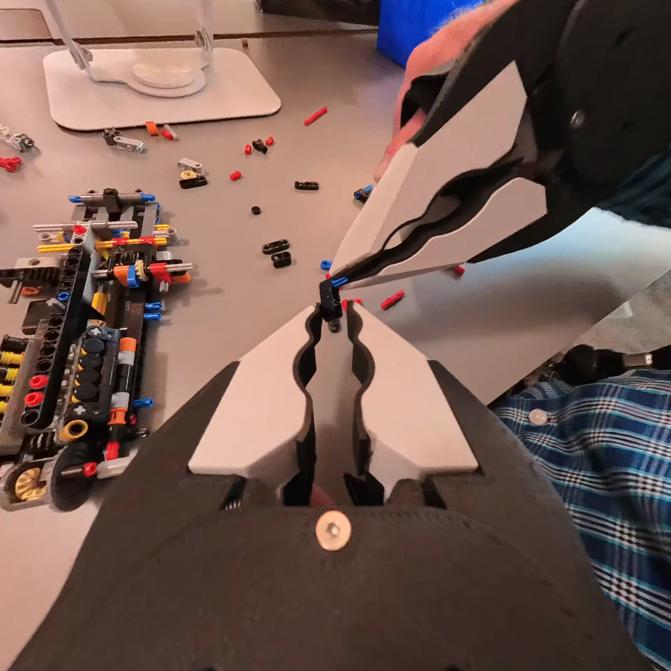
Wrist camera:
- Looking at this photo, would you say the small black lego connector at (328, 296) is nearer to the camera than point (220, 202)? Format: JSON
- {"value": true}
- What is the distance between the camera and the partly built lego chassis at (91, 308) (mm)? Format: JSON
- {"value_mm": 164}
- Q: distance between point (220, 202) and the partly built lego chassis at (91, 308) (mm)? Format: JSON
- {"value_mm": 136}
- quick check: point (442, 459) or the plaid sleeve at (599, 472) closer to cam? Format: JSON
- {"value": "point (442, 459)"}
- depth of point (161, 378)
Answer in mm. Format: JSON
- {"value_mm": 168}
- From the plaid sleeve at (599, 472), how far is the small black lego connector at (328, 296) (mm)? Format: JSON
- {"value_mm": 153}
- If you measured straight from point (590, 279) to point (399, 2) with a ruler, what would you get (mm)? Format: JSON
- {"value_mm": 456}
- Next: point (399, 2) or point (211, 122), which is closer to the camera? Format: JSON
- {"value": "point (211, 122)"}
